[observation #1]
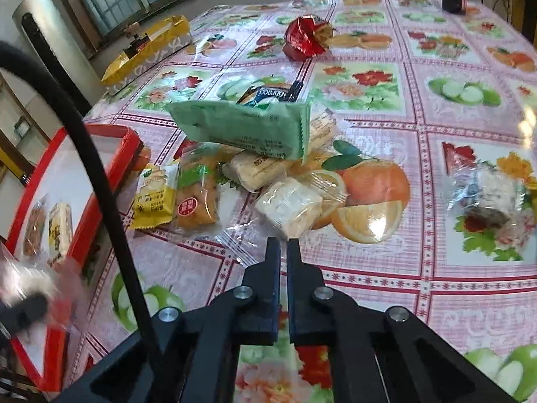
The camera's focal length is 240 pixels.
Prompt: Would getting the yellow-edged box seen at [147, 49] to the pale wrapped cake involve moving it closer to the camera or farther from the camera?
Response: closer

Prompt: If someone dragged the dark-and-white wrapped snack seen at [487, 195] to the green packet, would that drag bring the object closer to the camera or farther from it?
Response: farther

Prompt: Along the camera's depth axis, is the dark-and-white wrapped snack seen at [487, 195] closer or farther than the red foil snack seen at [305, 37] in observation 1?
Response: closer

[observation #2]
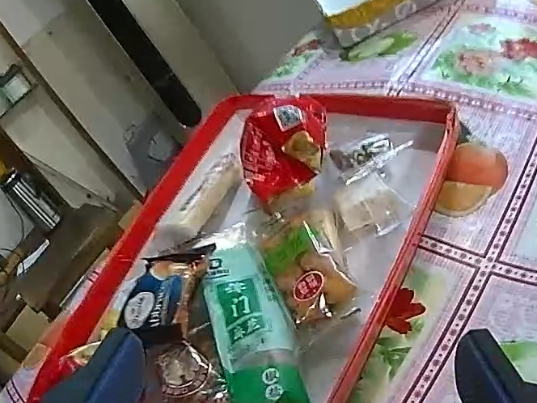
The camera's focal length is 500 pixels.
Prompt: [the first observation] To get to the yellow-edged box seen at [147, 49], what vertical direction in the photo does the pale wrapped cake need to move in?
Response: up

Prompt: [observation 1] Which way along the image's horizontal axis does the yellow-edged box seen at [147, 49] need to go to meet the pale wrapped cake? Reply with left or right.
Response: right

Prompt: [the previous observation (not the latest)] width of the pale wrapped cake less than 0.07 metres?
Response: yes

